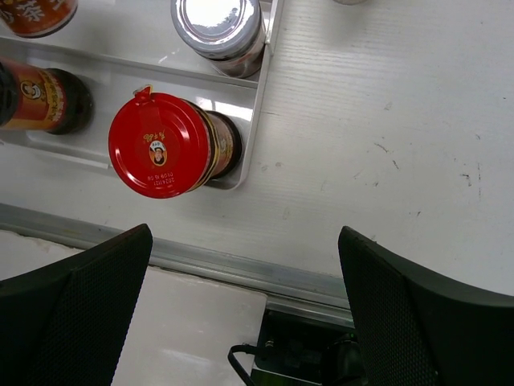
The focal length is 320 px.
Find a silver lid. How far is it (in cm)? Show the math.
Position in the image: (217, 28)
Edge pixels: (176, 29), (258, 29)
Span in the image = 258 - 176 = 82 px
Actual span ~ 5.7 cm
Depth = focal length * actual span / span in the image = 320 * 5.7 / 82 = 22.2 cm
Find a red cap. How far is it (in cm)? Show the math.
Position in the image: (159, 145)
Edge pixels: (112, 122), (205, 168)
Span in the image = sqrt((205 - 112)**2 + (168 - 122)**2) = 104 px
Actual span ~ 6.3 cm
Depth = focal length * actual span / span in the image = 320 * 6.3 / 104 = 19.4 cm
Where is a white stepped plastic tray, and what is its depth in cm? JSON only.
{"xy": [122, 46], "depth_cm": 31.9}
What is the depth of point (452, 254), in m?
0.314
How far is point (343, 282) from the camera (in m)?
0.337
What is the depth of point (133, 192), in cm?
35.1
